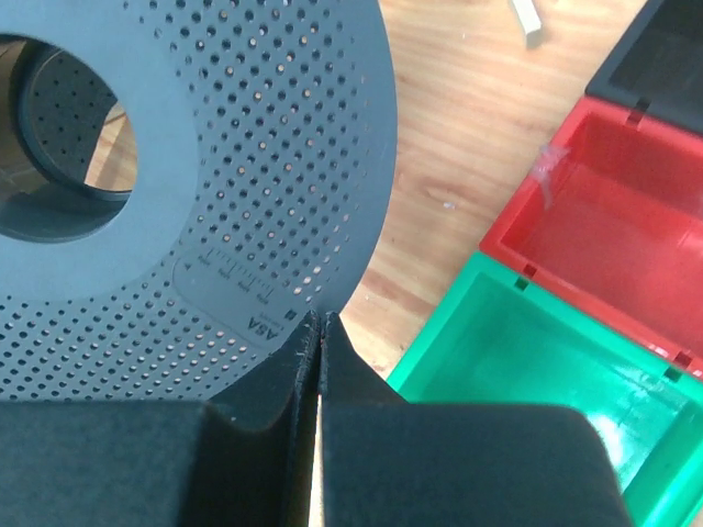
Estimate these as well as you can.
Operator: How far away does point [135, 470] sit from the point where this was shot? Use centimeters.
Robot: 3.0 centimetres
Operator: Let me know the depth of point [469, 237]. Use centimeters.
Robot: 38.7 centimetres
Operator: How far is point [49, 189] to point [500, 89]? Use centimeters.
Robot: 36.5 centimetres
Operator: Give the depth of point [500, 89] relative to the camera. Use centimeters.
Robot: 40.8 centimetres
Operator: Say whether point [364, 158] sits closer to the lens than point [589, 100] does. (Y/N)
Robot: Y
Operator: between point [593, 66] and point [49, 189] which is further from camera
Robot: point [593, 66]
